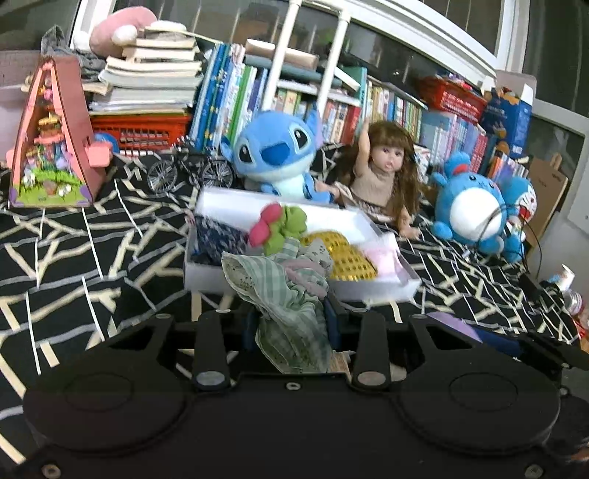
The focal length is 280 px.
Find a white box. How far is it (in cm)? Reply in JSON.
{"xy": [238, 208], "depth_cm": 46.5}
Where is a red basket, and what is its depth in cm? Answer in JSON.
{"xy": [444, 95], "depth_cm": 64.7}
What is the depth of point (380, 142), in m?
0.516
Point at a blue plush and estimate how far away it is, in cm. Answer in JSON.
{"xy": [272, 153], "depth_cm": 43.9}
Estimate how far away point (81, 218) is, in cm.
32.6
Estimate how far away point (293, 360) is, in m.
0.123
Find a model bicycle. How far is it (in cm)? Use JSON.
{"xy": [205, 170], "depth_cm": 50.3}
